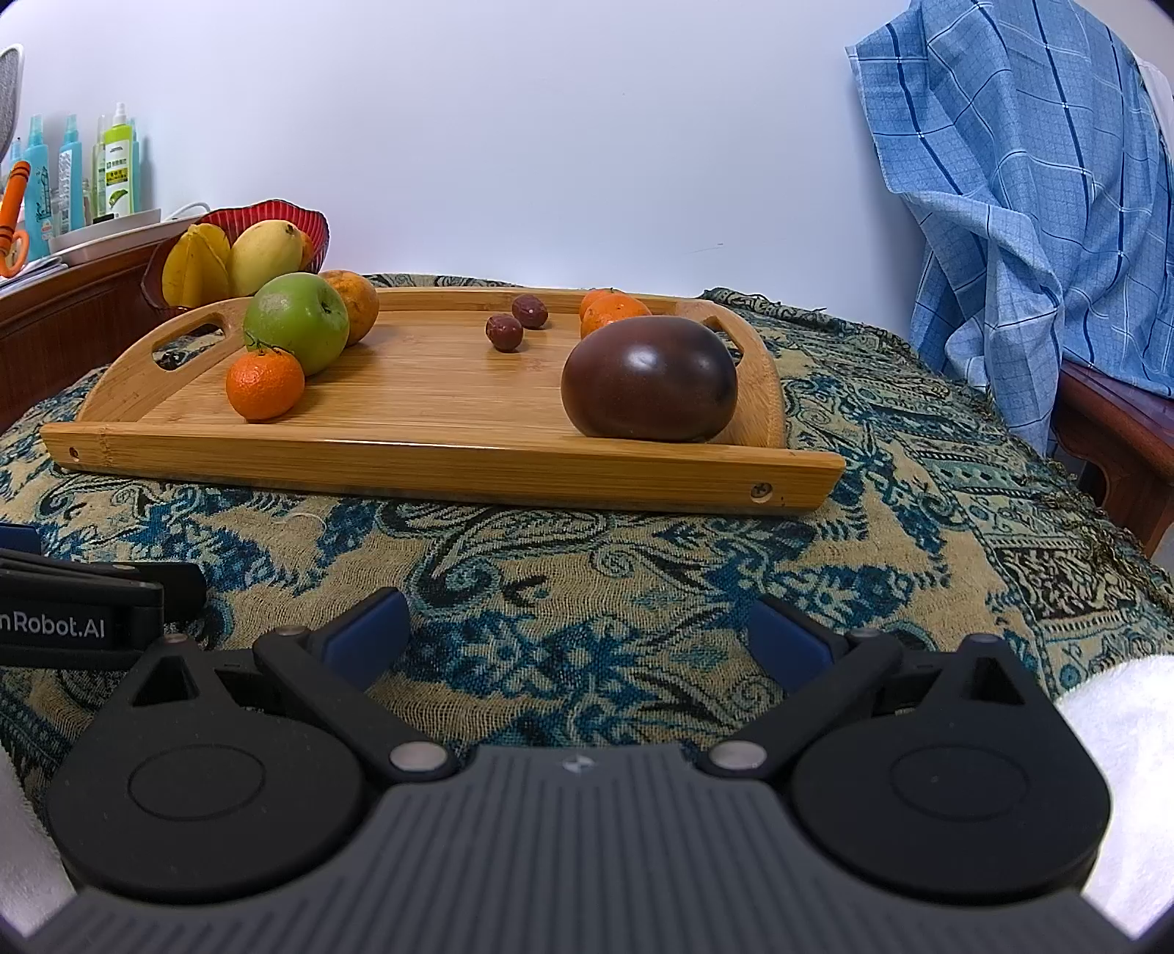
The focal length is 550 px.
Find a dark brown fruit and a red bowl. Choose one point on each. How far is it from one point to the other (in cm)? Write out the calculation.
Dark brown fruit: pixel (654, 376), depth ≈ 18.1 cm
Red bowl: pixel (234, 220), depth ≈ 52.8 cm
Offset in the image plane ≈ 53.3 cm
Depth offset = 52.8 - 18.1 = 34.7 cm
Straight-line distance = √(offset in the image plane² + depth offset²) = √(53.3² + 34.7²) = 63.6 cm
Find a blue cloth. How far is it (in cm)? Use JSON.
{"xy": [1021, 253], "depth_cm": 38.4}
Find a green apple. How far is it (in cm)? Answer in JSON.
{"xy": [295, 312], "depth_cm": 24.0}
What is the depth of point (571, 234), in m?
0.65
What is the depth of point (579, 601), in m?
0.16
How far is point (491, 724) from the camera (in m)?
0.12
